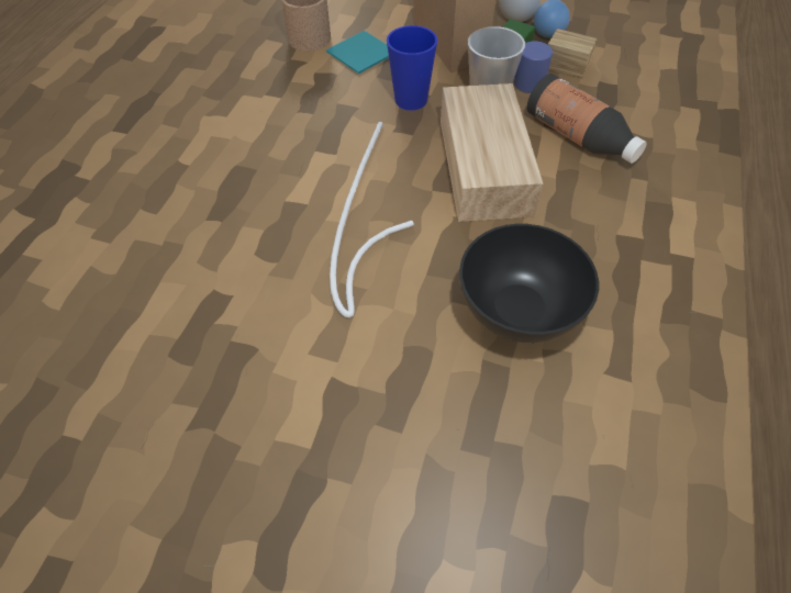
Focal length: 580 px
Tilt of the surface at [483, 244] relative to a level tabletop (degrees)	77
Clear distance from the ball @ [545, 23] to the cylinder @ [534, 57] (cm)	9
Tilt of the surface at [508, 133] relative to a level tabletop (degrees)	0
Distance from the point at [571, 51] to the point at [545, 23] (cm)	9
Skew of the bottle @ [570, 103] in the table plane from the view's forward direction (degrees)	40
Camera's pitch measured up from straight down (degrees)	35
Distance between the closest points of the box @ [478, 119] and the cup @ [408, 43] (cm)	3
